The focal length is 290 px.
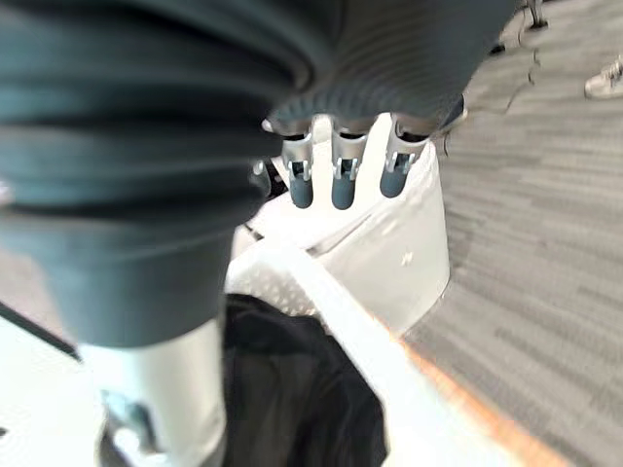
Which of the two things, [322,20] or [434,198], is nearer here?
[322,20]

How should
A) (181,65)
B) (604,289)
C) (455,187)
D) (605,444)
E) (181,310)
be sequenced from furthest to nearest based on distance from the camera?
(455,187) → (604,289) → (605,444) → (181,310) → (181,65)

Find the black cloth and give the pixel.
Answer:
(293, 384)

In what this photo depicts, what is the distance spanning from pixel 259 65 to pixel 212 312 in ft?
0.180

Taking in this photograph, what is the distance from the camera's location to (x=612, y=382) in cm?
56.5

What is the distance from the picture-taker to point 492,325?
75.0cm

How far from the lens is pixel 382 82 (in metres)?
0.076

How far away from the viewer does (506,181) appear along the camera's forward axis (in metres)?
1.032

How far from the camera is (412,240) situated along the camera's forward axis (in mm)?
730

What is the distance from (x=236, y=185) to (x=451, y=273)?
3.170 feet

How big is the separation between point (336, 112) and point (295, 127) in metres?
0.032

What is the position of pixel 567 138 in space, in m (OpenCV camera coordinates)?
(0.927, -0.375, 1.024)

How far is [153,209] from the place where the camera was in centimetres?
5.1

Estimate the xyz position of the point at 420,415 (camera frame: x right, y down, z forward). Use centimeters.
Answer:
(8.0, 11.7, 20.1)

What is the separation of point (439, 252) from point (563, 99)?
0.963 metres

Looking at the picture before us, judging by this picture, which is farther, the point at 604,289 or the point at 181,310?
the point at 604,289

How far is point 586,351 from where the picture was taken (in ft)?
2.040

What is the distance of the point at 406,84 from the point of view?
8.0 centimetres
